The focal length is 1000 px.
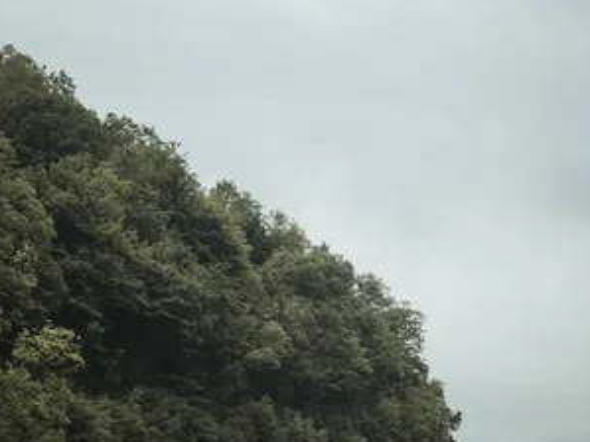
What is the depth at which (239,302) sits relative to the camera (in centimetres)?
6782

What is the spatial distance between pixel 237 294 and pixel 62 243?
16.2 meters

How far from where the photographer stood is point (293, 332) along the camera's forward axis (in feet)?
232

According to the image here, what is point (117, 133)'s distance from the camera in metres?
71.0

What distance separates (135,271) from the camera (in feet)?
188

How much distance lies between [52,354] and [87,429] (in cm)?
416

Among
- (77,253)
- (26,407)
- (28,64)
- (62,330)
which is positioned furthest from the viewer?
(28,64)

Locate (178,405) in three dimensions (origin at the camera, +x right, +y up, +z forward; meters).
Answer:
(-6.71, -10.63, 56.96)

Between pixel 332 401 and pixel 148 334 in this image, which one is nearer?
pixel 148 334

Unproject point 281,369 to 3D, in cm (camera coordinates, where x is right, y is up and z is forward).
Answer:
(-97, -1038, 6907)

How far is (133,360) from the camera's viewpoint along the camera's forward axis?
58.4 metres

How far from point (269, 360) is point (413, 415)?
1955cm

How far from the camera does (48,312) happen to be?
5021 centimetres

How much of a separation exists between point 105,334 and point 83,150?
43.4ft

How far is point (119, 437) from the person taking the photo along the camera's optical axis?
49198 millimetres

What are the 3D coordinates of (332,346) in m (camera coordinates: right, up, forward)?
(2.79, -9.35, 74.11)

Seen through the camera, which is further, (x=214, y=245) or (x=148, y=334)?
(x=214, y=245)

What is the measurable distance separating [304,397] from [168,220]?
54.0 ft

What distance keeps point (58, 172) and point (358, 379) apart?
28.9 m

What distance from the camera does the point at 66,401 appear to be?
43031mm

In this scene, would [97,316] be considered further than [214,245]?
No

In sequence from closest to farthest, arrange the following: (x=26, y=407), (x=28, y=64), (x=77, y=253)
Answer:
(x=26, y=407) → (x=77, y=253) → (x=28, y=64)

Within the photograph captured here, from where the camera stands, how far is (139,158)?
6751cm
